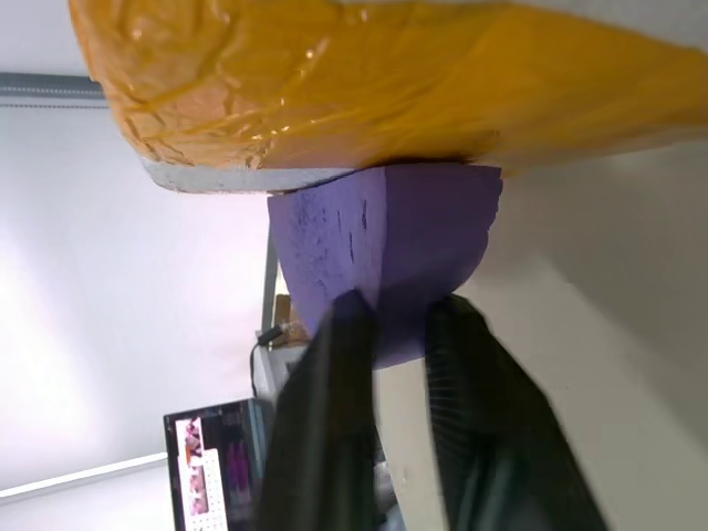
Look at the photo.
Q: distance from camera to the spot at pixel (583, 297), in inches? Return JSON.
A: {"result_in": 4.2}
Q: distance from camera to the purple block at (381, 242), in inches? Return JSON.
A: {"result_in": 2.9}
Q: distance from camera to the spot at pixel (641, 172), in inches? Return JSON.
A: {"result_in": 3.5}
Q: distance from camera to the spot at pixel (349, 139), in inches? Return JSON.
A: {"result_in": 2.6}
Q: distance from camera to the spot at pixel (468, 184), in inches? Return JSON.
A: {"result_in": 3.0}
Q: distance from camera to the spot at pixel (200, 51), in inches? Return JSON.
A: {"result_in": 1.9}
